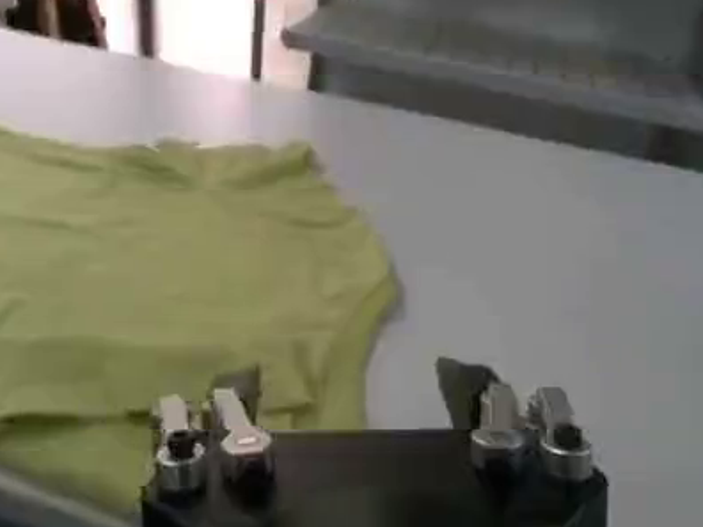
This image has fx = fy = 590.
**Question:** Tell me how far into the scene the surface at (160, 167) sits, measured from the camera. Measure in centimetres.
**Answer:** 51.8 cm.

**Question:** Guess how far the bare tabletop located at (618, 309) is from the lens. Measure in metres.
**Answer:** 0.434 m.

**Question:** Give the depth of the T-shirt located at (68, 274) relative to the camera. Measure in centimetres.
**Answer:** 38.2 cm.

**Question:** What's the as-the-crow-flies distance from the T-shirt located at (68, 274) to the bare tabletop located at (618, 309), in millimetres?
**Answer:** 386 mm.

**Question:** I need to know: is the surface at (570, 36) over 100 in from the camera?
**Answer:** No.

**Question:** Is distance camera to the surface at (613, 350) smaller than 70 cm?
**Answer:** Yes.

